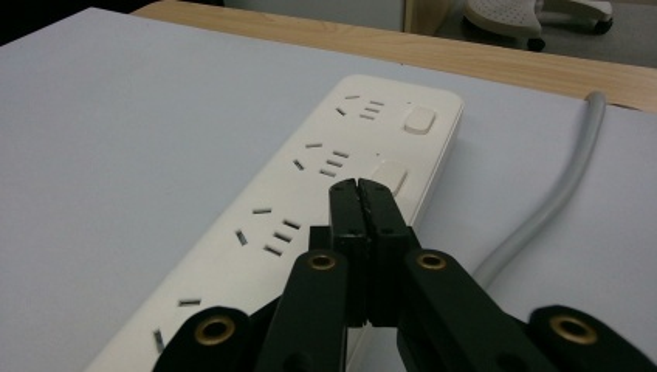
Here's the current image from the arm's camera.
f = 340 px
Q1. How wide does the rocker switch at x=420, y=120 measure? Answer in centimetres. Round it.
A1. 1

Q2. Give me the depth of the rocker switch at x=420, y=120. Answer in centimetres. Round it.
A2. 16

